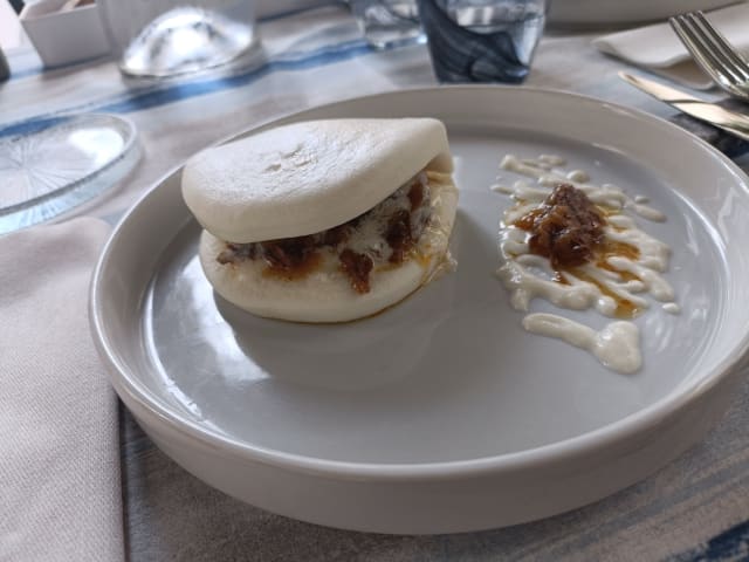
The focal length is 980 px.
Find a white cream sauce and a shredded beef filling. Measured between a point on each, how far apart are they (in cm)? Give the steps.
White cream sauce: at (590, 274), depth: about 34.6 cm
Shredded beef filling: at (345, 240), depth: about 35.9 cm
Difference across the image: about 8.8 cm
Depth difference = 35.9 - 34.6 = 1.3 cm
Total distance = sqrt(difference across the image^2 + depth difference^2) = sqrt(8.8^2 + 1.3^2) = 8.9 cm
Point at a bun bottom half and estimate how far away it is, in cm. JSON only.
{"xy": [332, 281], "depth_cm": 34.7}
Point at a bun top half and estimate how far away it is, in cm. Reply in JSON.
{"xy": [308, 175], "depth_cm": 34.4}
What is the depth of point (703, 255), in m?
0.342
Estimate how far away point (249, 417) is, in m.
0.307
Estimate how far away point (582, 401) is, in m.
0.296
